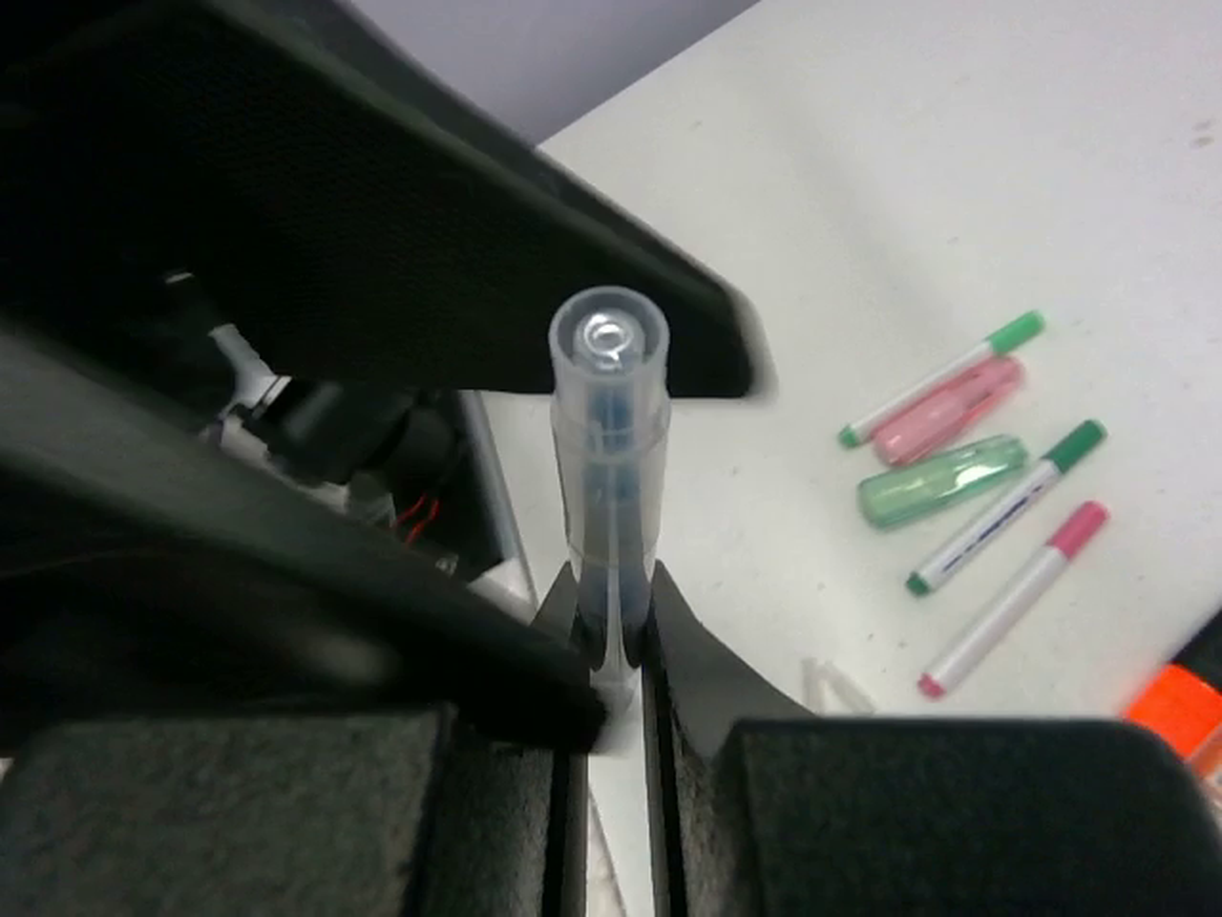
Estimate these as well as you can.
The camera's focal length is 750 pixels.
In the real world, how wide is the pink highlighter at pixel (974, 392)? Measure in centimetres. Don't use digits. -> three centimetres
Need the green highlighter at pixel (892, 497)'s length. Measure in centimetres. Don't use digits. -> nine centimetres
What size is the pink highlighter at pixel (974, 392) along its longest edge? Measure in centimetres. Don't use digits. -> nine centimetres
Where along the depth axis is the green highlighter at pixel (892, 497), counting from the camera? Measure in centimetres. Don't use digits. -> thirty-nine centimetres
